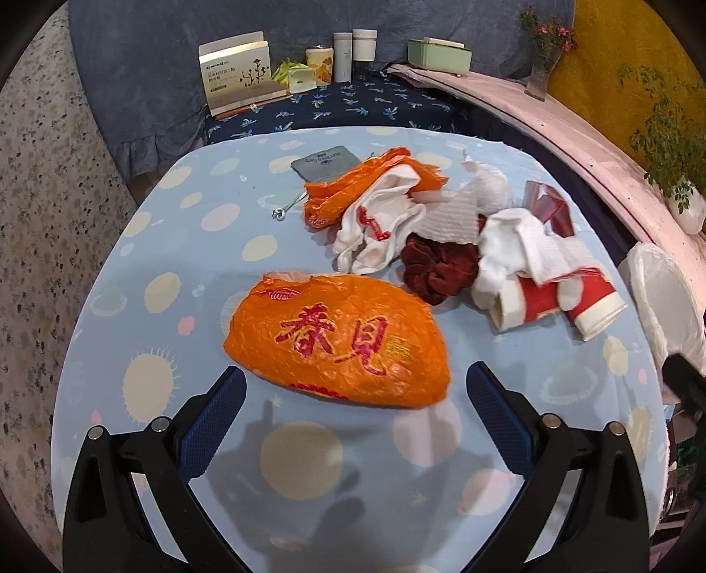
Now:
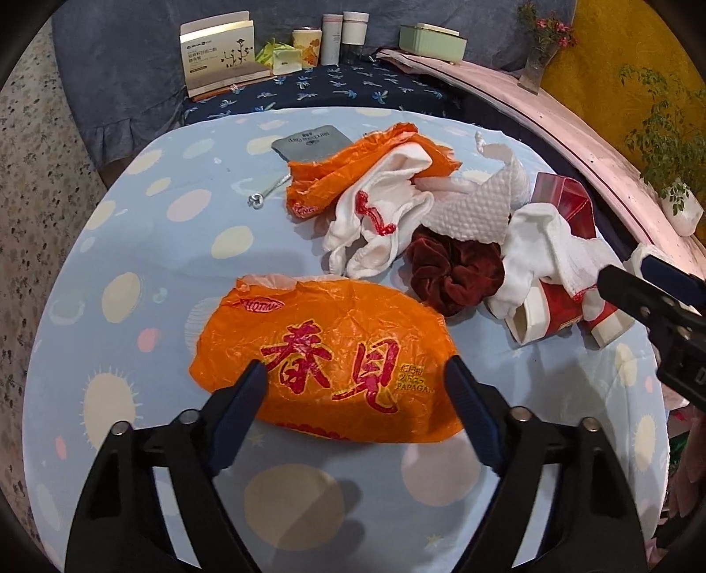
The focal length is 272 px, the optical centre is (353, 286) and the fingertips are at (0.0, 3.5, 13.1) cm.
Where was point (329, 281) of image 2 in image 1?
[336, 276]
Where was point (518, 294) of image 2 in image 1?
[493, 286]
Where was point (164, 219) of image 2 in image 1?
[199, 229]
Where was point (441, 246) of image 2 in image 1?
[428, 248]
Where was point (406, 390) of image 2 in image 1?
[393, 357]
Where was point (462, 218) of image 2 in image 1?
[441, 225]
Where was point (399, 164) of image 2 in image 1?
[394, 182]
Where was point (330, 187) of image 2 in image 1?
[338, 203]
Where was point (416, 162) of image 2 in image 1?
[407, 180]
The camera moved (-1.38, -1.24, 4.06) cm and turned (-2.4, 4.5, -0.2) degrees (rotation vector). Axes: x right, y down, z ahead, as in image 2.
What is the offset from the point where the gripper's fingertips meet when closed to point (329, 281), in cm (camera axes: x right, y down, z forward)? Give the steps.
Match in image 1: (336, 276)
Lens distortion: small
Without the rotation = (336, 276) rotated by (2.4, -4.5, 0.2) degrees = (314, 264)
Parallax in y = 264 - 281 = -17 px
Pixels from centre = 264 - 286 = -22 px
Depth = (focal length × move down - pixels from centre × move ahead) / parallax = (272 × (-1.24) - (-22) × 4.06) / (-17) = (-337.28 - (-89.32)) / (-17) = -247.96 / (-17) = 14.6 cm
Right of the camera = (x - centre x) × depth / focal length = (329 - 353) × 14.6 / 272 = -1.3 cm
Down from the camera = (y - centre y) × depth / focal length = (281 - 286) × 14.6 / 272 = -0.3 cm
Offset = (right, down, depth) - fingertips = (-1.3, -0.3, 14.6) - (0.0, 3.5, 13.1) = (-1.3, -3.8, 1.5) cm
If I closed now, would that point be between the fingertips? no
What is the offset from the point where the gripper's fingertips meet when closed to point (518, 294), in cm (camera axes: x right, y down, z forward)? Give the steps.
Match in image 1: (493, 286)
Lens distortion: too large to triangulate
Depth by eye ≈ 14.3 cm
Right of the camera ≈ 10.0 cm
Down from the camera ≈ 0.5 cm
Offset = (right, down, depth) - fingertips = (10.0, 0.5, 14.3) - (0.0, 3.5, 13.1) = (10.0, -3.0, 1.2) cm
If I closed now, would that point be between the fingertips? no
